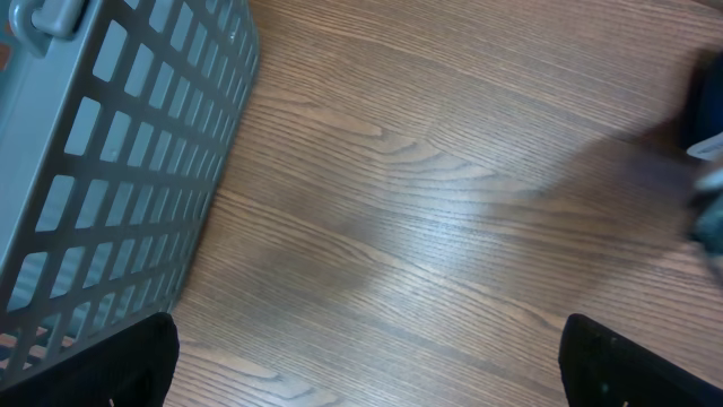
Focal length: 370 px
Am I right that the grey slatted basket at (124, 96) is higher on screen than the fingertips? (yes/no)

Yes

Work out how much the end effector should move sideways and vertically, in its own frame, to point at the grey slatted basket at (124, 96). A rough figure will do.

Left by 12 cm; up by 4 cm

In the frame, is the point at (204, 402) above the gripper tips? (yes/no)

No

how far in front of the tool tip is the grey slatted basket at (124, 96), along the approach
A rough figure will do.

12 cm

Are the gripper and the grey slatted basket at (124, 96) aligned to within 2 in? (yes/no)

No

